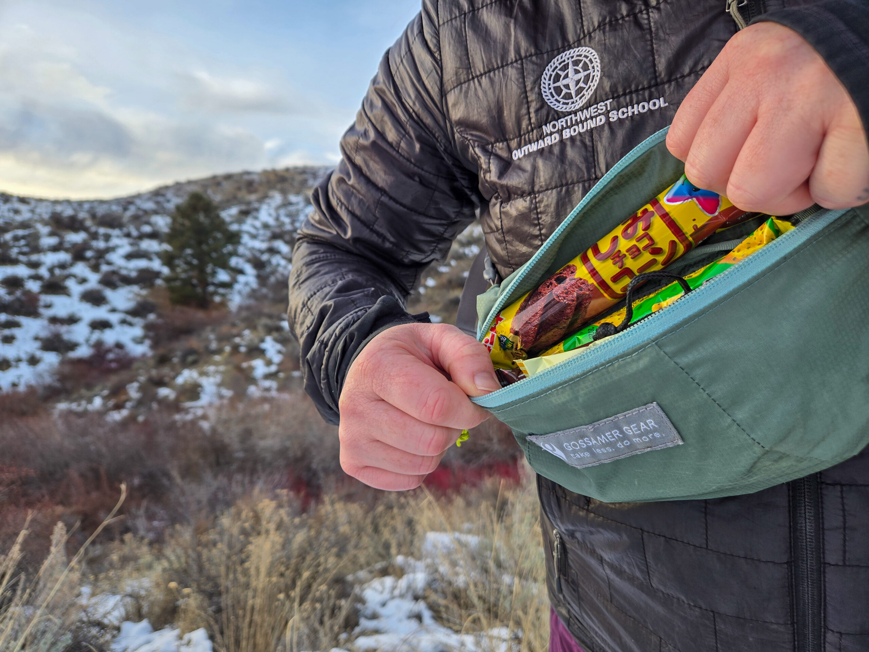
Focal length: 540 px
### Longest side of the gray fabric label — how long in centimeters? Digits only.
7.3

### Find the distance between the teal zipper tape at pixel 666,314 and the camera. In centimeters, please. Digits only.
23.8

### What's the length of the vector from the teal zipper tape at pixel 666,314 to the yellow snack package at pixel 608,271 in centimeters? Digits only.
5.7

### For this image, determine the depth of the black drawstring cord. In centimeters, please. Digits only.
26.7

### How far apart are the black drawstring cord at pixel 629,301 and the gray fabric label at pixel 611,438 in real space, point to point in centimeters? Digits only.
7.0

